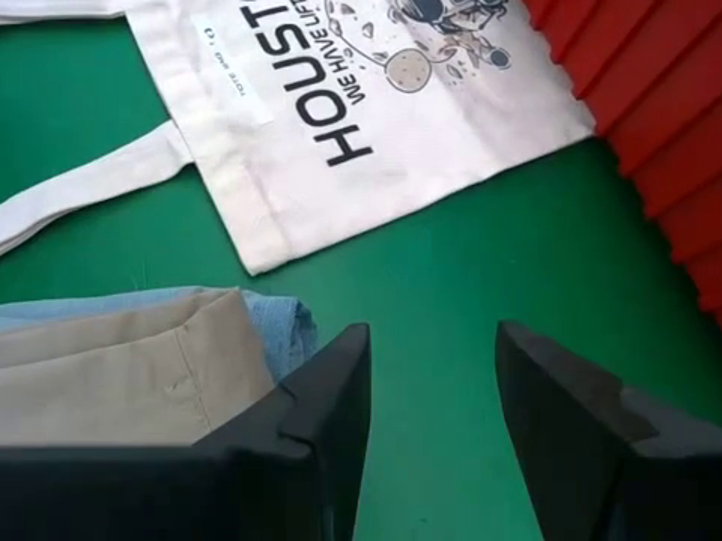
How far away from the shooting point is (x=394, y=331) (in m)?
0.27

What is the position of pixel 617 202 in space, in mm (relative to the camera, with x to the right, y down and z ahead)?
(175, -47, 323)

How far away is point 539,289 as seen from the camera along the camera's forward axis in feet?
0.95

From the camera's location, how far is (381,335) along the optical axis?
0.26 meters

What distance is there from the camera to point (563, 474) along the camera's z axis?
7.4 centimetres

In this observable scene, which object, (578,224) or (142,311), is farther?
(578,224)

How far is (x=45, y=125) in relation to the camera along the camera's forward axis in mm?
279

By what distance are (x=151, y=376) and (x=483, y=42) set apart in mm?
320

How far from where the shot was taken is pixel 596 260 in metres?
0.30

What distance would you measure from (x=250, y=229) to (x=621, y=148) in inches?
9.38

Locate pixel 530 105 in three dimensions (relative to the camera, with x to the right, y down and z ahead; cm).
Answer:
(11.9, -11.6, 33.6)

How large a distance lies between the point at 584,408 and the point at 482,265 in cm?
22.8

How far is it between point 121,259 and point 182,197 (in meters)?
0.05

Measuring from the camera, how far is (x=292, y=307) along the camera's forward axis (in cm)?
21.5

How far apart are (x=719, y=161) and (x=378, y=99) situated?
0.654ft

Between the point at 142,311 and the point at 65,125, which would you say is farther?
the point at 65,125

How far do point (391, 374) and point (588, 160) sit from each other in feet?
0.69

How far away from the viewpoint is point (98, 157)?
0.906 ft

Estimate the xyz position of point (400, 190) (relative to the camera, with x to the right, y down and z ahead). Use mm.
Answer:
(25, -49, 298)

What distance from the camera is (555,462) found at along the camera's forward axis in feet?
0.25
